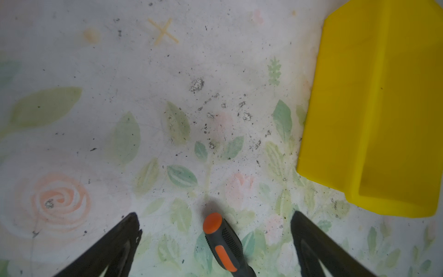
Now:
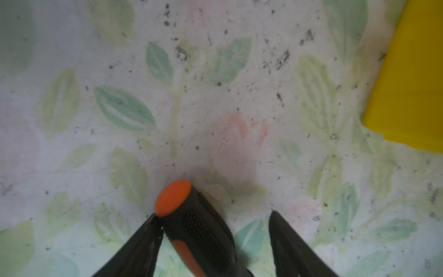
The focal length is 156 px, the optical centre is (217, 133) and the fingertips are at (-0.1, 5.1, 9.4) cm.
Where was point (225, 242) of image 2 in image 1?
[240, 247]
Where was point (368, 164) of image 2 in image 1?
[302, 191]
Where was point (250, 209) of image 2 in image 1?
[247, 226]
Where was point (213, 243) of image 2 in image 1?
[235, 247]
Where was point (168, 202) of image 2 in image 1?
[213, 225]
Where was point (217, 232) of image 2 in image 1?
[235, 240]
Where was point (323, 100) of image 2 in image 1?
[277, 161]
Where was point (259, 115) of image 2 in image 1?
[249, 172]
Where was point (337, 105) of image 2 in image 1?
[284, 163]
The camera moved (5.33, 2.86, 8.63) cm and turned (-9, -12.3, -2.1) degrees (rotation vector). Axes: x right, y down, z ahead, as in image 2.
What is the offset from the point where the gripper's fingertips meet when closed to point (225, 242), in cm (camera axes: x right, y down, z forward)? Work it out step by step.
Match in image 1: (240, 247)
Lens distortion: small
Without the rotation = (240, 247) rotated by (9, 12.3, 2.1) degrees = (268, 219)
Shift in x = 268 − 225 = 43 px
Pixels from centre = 268 − 217 = 51 px
Depth = (focal length × move right − pixels from centre × move ahead) ÷ shift = (156 × 5.33 − 51 × 8.63) ÷ 43 = (831.48 − 440.13) ÷ 43 = 391.35 ÷ 43 = 9.1 cm
Right of the camera ≈ 0.5 cm
Down from the camera ≈ 5.9 cm
From the fingertips = (right, down, depth) − fingertips = (0.5, 5.9, 9.1) − (-0.1, 5.1, 9.4) = (0.6, 0.8, -0.3) cm
Between the fingers? yes
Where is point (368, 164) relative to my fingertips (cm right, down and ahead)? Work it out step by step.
Match in image 1: (302, 191)
Lens distortion: small
Without the rotation = (302, 191) rotated by (9, 12.3, 2.1) degrees = (344, 175)
Shift in x = 344 − 368 = -24 px
Pixels from centre = 344 − 217 = 127 px
Depth = (focal length × move right − pixels from centre × move ahead) ÷ shift = (156 × 5.33 − 127 × 8.63) ÷ (-24) = (831.48 − 1096.01) ÷ (-24) = -264.53 ÷ (-24) = 11.0 cm
Right of the camera ≈ 10.8 cm
Down from the camera ≈ 2.1 cm
From the fingertips = (right, down, depth) − fingertips = (10.8, 2.1, 11.0) − (-0.1, 5.1, 9.4) = (10.9, -3.0, 1.6) cm
Between the fingers? no
